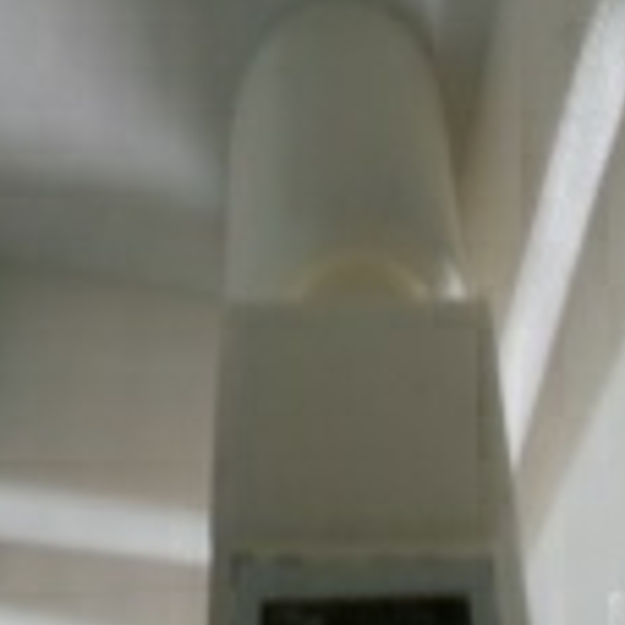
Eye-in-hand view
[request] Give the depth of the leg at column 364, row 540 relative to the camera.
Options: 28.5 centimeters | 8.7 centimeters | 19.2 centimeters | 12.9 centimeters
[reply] 8.7 centimeters
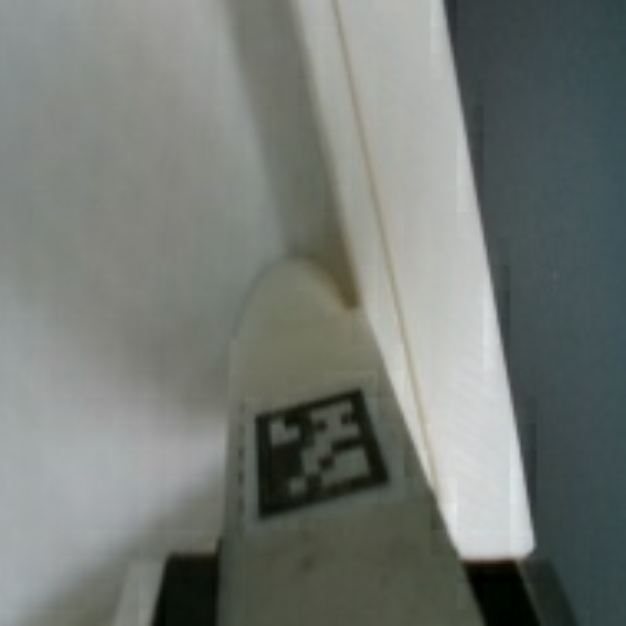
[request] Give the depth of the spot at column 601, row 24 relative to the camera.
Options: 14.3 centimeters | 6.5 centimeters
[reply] 14.3 centimeters
